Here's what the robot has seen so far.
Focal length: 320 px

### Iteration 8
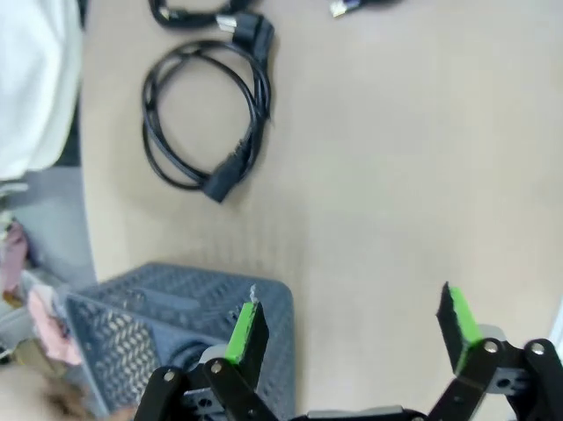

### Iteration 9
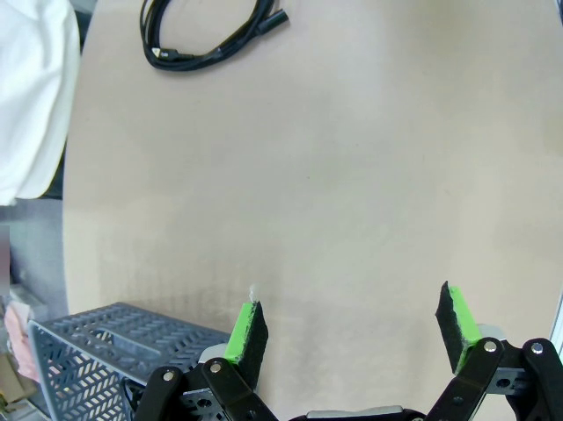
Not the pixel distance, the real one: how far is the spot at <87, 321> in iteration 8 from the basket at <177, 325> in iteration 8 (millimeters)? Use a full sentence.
Between the spot at <87, 321> in iteration 8 and the basket at <177, 325> in iteration 8, the distance is 162 millimeters.
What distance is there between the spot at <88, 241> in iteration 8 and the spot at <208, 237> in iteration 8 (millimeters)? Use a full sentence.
The 3D distance between the spot at <88, 241> in iteration 8 and the spot at <208, 237> in iteration 8 comes to 1801 millimeters.
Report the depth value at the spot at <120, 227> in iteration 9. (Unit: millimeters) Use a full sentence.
The depth of the spot at <120, 227> in iteration 9 is 341 millimeters.
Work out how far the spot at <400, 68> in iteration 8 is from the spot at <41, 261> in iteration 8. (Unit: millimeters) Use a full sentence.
The segment joining the spot at <400, 68> in iteration 8 and the spot at <41, 261> in iteration 8 has a length of 2756 millimeters.
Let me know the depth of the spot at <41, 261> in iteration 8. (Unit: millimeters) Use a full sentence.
In camera coordinates, the spot at <41, 261> in iteration 8 has a depth of 2030 millimeters.
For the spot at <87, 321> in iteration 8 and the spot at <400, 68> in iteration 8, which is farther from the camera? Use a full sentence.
Of the spot at <87, 321> in iteration 8 and the spot at <400, 68> in iteration 8, the one sitting further away is the spot at <87, 321> in iteration 8.
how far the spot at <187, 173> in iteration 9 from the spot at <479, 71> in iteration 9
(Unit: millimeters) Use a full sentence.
Measured in 3D, the distance from the spot at <187, 173> in iteration 9 to the spot at <479, 71> in iteration 9 is 294 millimeters.
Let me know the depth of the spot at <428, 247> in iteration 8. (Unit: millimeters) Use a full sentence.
Judging by eye, the spot at <428, 247> in iteration 8 is 269 millimeters from the camera.
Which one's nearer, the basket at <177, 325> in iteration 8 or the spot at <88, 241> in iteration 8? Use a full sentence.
Comparing the basket at <177, 325> in iteration 8 with the spot at <88, 241> in iteration 8, the nearer to the camera is the basket at <177, 325> in iteration 8.
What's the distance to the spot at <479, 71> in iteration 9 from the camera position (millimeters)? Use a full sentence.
Seen from the camera, the spot at <479, 71> in iteration 9 lies at a depth of 222 millimeters.
